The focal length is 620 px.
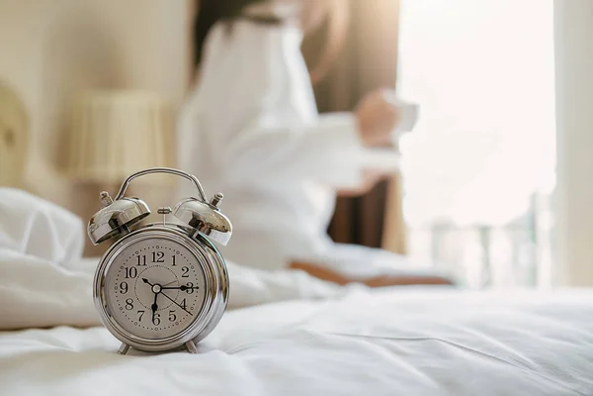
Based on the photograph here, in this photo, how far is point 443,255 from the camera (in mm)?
3053

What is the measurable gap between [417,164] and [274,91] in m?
1.01

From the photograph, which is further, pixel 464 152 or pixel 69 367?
pixel 464 152

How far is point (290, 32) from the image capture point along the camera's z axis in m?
2.16

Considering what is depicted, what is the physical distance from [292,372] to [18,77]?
7.77 ft

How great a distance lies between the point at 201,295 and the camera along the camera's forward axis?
24.7 inches

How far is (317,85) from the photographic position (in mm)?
2951

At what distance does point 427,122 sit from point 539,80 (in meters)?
0.50

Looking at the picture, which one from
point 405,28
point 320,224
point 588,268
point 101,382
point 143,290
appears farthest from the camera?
point 405,28

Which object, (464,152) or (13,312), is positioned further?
(464,152)

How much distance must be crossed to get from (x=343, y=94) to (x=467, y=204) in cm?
77

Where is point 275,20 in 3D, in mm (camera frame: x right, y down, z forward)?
(-72, -597, 2102)

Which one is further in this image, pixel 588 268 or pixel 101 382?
pixel 588 268

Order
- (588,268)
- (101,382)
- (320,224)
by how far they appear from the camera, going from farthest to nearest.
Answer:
(320,224), (588,268), (101,382)

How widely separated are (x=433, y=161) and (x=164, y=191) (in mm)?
1303

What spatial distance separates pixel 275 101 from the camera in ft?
6.75

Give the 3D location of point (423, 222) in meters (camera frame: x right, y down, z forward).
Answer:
(0.60, 0.11, 2.94)

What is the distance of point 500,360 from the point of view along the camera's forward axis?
512 mm

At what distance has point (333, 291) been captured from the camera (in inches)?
43.4

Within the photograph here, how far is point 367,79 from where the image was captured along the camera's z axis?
2924 mm

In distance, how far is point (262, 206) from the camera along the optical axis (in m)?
1.93

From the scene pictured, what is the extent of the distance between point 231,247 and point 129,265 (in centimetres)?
130

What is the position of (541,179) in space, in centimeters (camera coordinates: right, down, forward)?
(101, -8, 259)
